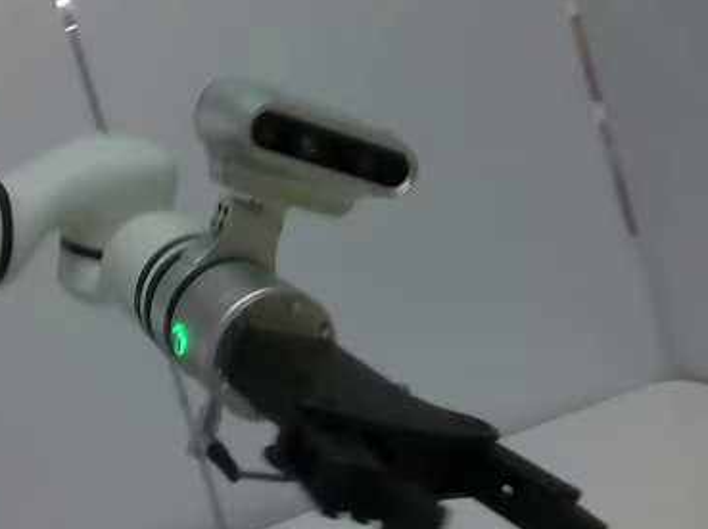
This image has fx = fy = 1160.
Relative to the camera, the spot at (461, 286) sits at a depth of 974 mm.
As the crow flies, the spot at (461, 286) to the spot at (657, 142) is 193 mm.
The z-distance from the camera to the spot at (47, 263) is 872 mm.
